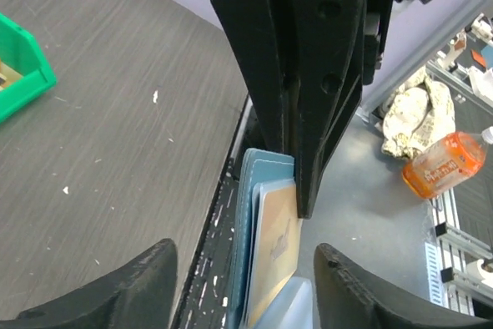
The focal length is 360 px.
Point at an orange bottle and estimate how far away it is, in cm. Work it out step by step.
Position in the image: (451, 160)
Edge pixels: (441, 140), (466, 179)
Apparent size = √((466 - 441)² + (179 - 140)²) = 46 px
Actual size ≈ 9.8 cm
Distance = focal length · actual size / apparent size = 360 · 9.8 / 46 = 76.7 cm
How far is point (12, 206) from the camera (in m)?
0.43
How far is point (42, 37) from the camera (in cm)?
56.6
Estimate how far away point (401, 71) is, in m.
0.81
